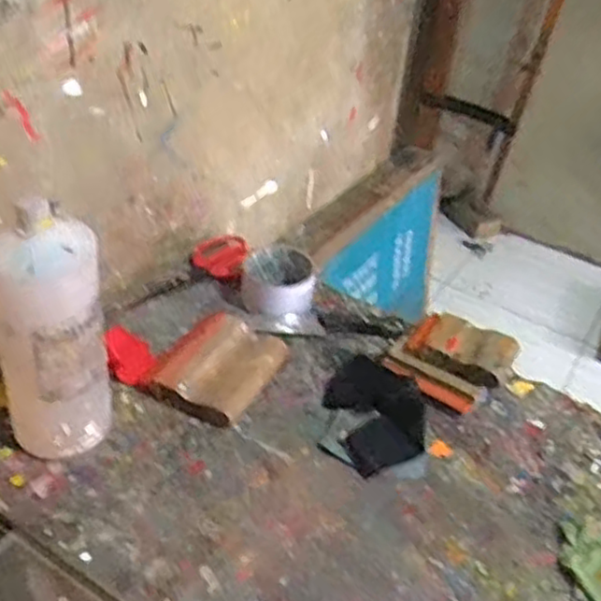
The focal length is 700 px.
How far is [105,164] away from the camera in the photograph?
27.65 inches

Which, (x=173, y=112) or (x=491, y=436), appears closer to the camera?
(x=491, y=436)

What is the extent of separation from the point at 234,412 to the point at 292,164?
0.471m

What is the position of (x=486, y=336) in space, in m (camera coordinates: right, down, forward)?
(0.187, 0.037, 0.698)

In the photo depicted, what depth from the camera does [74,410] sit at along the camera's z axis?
1.901ft

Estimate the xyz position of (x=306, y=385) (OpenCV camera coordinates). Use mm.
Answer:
(6, 86, 704)

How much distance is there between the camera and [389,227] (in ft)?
3.922

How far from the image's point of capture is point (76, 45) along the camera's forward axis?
61.3 cm

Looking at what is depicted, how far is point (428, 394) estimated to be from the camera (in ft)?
2.277

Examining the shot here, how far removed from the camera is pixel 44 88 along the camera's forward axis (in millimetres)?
605

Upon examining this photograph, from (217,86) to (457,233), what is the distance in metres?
1.329

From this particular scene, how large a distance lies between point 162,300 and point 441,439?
0.345 m

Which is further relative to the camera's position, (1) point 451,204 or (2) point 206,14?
(1) point 451,204

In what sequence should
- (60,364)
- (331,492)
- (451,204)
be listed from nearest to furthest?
1. (60,364)
2. (331,492)
3. (451,204)

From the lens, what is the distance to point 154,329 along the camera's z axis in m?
0.751

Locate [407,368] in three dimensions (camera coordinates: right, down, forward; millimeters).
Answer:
(110, 70, 716)

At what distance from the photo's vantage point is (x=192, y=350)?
715mm

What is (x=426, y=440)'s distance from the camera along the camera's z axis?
0.658 metres

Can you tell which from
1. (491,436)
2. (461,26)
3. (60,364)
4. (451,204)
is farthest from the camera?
(451,204)

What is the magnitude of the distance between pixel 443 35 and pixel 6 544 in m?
1.730

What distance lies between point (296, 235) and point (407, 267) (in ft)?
1.056

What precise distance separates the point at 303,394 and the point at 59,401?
0.236 m

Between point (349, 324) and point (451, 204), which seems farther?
point (451, 204)
